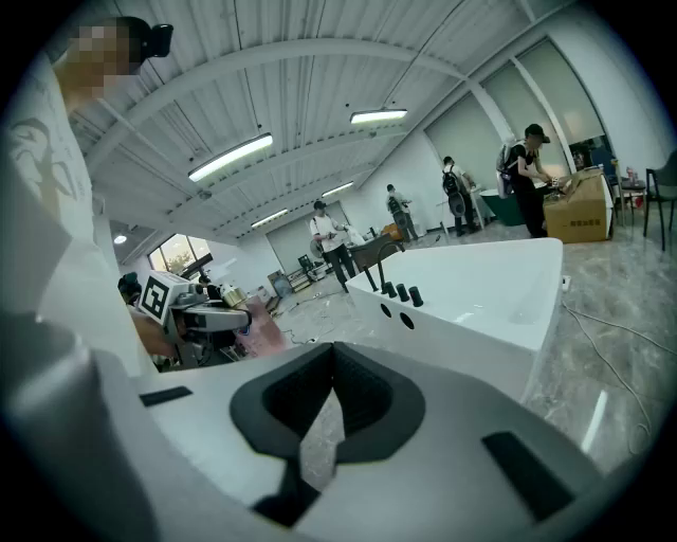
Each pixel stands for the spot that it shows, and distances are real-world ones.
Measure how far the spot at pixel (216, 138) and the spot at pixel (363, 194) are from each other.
15.5 ft
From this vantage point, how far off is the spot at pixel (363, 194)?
17.5 ft
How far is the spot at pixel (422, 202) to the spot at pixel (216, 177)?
16.3 ft
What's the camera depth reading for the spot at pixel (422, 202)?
13.6 ft
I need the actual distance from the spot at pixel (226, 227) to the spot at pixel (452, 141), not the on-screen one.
20.8 ft
